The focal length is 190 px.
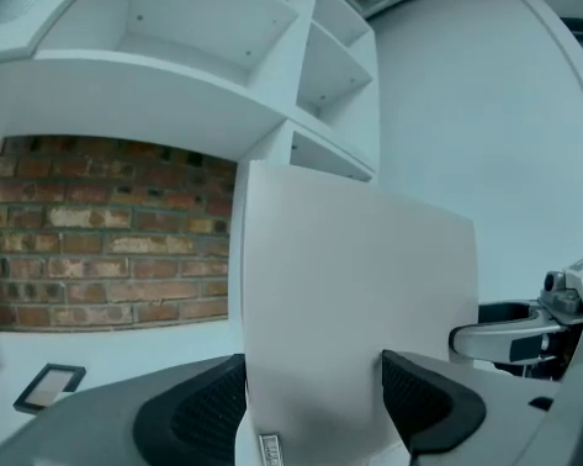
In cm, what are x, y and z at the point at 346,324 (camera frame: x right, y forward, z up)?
(2.6, 7.7, -4.3)

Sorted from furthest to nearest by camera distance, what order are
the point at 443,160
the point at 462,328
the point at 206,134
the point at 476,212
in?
the point at 443,160, the point at 476,212, the point at 206,134, the point at 462,328

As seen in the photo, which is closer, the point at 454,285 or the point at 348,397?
the point at 348,397

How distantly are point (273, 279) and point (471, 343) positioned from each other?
161 millimetres

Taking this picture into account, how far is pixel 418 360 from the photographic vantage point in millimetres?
58

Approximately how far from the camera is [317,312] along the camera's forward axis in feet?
0.25

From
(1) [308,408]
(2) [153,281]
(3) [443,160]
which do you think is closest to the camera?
(1) [308,408]

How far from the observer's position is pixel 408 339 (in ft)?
0.32

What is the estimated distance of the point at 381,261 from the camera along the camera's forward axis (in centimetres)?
10.4

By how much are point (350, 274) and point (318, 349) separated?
0.126 ft

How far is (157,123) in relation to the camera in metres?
0.30

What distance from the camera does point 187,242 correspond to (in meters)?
0.47

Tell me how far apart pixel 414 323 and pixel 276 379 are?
0.10 metres

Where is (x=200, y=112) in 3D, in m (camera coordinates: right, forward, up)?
(-0.155, 0.285, 0.206)

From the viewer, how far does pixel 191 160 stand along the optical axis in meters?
0.48

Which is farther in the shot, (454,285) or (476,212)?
(476,212)

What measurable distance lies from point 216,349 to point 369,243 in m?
0.49

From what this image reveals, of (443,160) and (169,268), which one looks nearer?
(169,268)

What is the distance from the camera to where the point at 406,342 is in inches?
3.83

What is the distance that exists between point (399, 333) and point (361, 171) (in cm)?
41.3

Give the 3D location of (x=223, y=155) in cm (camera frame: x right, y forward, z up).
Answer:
(-16.9, 45.2, 19.4)

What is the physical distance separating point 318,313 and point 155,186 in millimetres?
524

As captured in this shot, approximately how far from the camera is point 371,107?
47.7 centimetres
